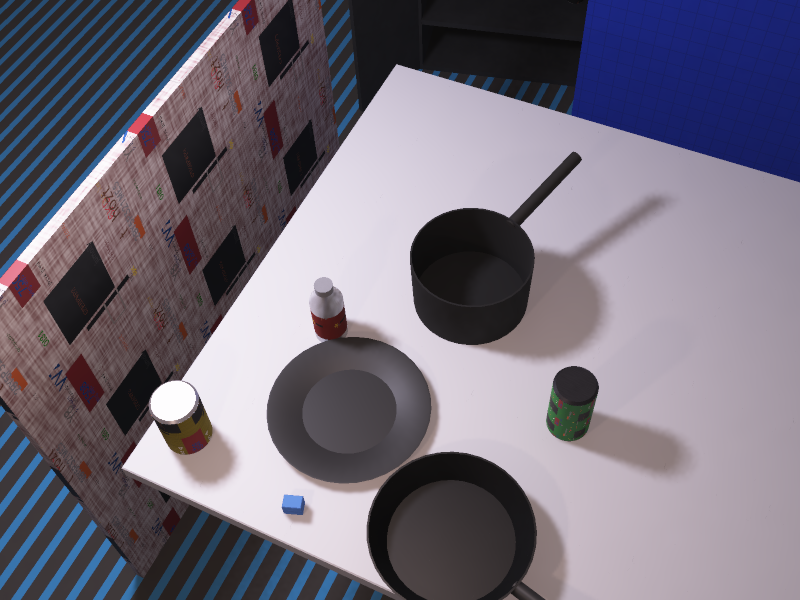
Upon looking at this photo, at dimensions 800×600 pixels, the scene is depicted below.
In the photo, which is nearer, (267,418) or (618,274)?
(267,418)

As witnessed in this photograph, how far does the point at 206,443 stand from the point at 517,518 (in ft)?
1.601

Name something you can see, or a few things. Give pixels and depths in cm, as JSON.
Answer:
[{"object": "plate", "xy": [348, 410], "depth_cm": 150.7}]

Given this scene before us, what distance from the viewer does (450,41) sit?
9.899ft

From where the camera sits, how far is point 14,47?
3.108 m

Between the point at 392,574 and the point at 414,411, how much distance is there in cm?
26.1

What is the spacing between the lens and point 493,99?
1.895m

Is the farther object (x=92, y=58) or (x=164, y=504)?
(x=92, y=58)

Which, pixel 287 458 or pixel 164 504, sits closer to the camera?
pixel 287 458

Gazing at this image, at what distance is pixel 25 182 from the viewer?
2.768 metres

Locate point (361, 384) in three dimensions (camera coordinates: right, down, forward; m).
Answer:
(-0.062, 0.135, 1.533)

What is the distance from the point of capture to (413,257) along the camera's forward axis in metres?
1.566

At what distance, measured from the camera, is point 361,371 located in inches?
60.90

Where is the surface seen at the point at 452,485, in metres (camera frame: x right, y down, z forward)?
(0.078, 0.277, 1.428)

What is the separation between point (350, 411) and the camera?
1.506m

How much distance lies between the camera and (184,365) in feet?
6.318

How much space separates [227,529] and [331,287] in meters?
0.891

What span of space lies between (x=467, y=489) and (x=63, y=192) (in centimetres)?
179.2
